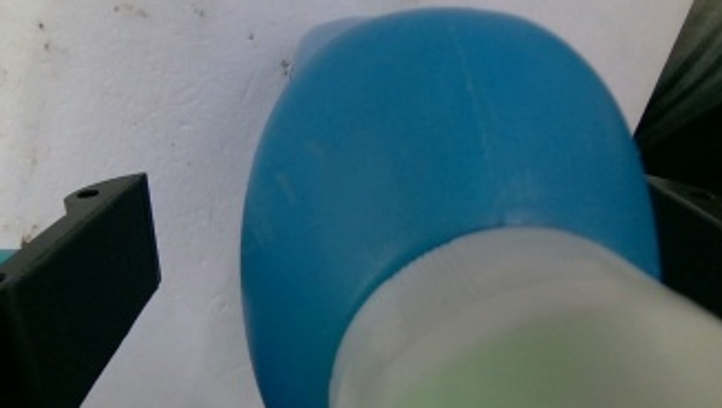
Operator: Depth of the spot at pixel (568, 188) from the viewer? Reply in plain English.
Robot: The range from the camera to the spot at pixel (568, 188) is 50 mm.
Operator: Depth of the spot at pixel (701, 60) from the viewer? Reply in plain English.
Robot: The range from the camera to the spot at pixel (701, 60) is 323 mm.
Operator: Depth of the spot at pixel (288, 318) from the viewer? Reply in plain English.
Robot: The range from the camera to the spot at pixel (288, 318) is 52 mm.
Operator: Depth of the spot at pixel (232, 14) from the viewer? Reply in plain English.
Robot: The range from the camera to the spot at pixel (232, 14) is 194 mm.
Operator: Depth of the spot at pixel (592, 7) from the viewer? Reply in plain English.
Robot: The range from the camera to the spot at pixel (592, 7) is 211 mm.
